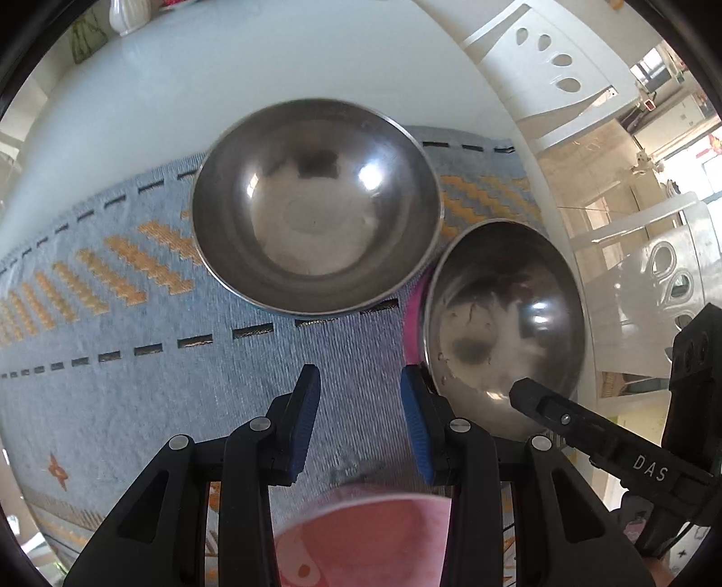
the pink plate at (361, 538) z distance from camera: 14.1 cm.
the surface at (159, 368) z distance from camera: 14.3 cm.
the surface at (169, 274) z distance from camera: 15.3 cm.
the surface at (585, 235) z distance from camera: 37.5 cm.
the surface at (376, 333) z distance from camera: 17.1 cm.
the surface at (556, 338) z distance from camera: 14.0 cm.
